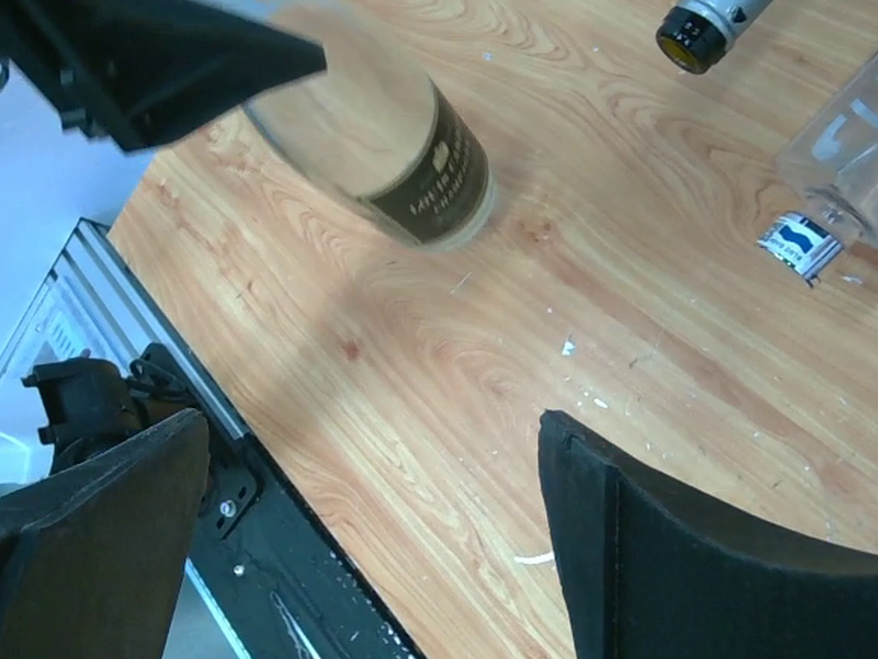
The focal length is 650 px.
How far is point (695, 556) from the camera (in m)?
0.07
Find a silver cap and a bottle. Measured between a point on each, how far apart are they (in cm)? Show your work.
Silver cap: at (797, 239), depth ~ 29.3 cm
Bottle: at (361, 124), depth ~ 30.2 cm
Gap in the image plane ~ 20.5 cm
Depth gap = 30.2 - 29.3 = 0.9 cm
Straight-line distance = sqrt(gap in the image plane**2 + depth gap**2) = sqrt(20.5**2 + 0.9**2) = 20.5 cm
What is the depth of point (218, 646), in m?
0.54
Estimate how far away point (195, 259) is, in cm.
62.9
